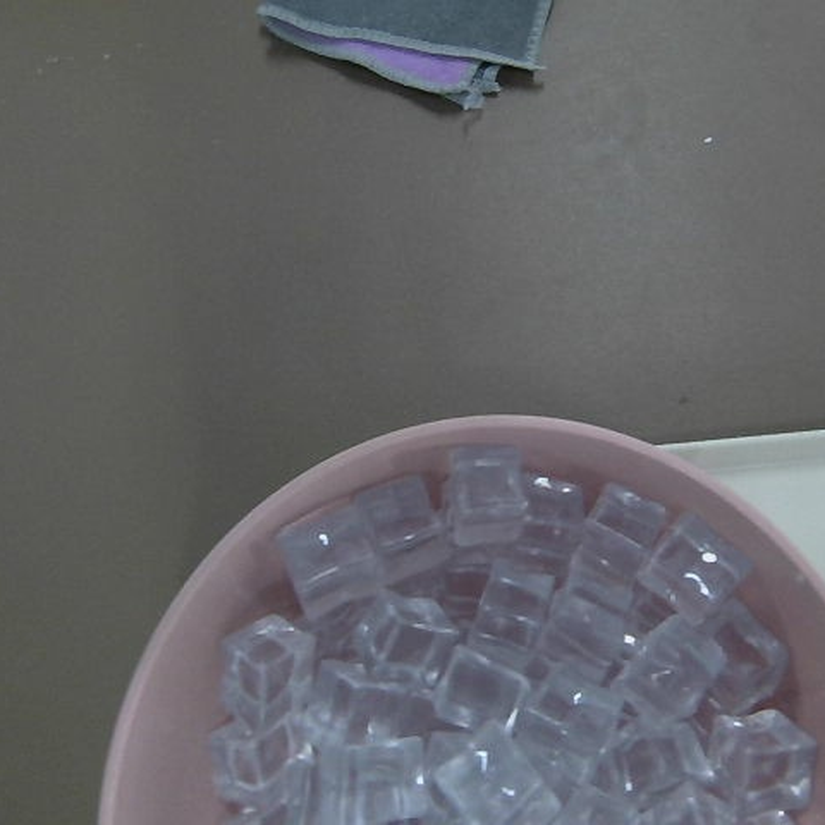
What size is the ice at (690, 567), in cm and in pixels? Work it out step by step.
Actual span ≈ 2.4 cm
Edge pixels: (660, 542), (726, 597)
Span in the image = sqrt((726 - 660)^2 + (597 - 542)^2) = 86 px
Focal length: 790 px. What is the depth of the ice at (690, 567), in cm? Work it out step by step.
Depth = focal length * actual span / span in the image = 790 * 2.4 / 86 = 22.0 cm
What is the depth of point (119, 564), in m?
0.319
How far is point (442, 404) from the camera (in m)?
0.330
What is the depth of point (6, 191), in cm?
37.0
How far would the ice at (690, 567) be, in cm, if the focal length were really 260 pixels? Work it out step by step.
Depth = focal length * actual span / span in the image = 260 * 2.4 / 86 = 7.3 cm
